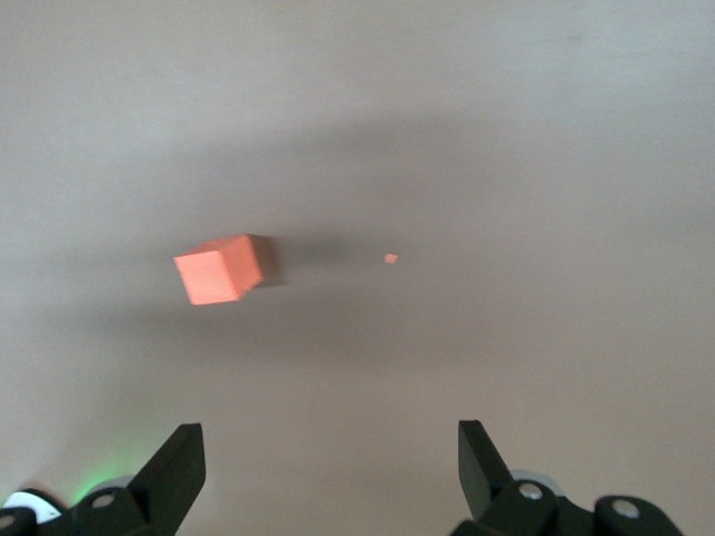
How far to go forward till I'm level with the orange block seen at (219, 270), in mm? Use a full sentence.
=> In the pointing direction, the distance still to close between the jaws and the orange block seen at (219, 270) is 297 mm.
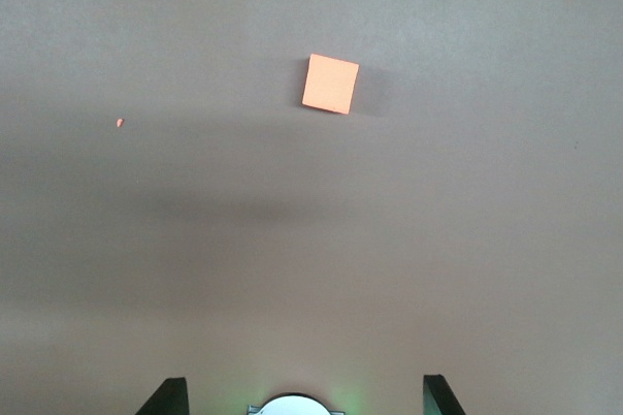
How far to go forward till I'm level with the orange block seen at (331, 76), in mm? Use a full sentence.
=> In the pointing direction, the distance still to close between the jaws and the orange block seen at (331, 76) is 374 mm.
